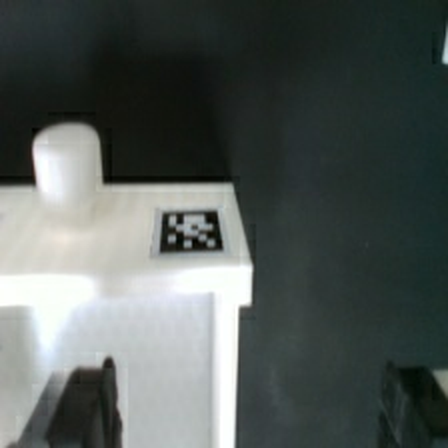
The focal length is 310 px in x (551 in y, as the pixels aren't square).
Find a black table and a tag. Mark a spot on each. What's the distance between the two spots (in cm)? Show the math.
Black table: at (341, 201), depth ≈ 14.1 cm
Tag: at (191, 233), depth ≈ 10.5 cm
Difference in the image plane ≈ 6.3 cm
Depth difference = 14.1 - 10.5 = 3.6 cm
Distance = sqrt(difference in the image plane^2 + depth difference^2) = sqrt(6.3^2 + 3.6^2) = 7.3 cm
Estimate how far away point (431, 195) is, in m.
0.146
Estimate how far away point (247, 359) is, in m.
0.152
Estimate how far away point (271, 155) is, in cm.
13.2
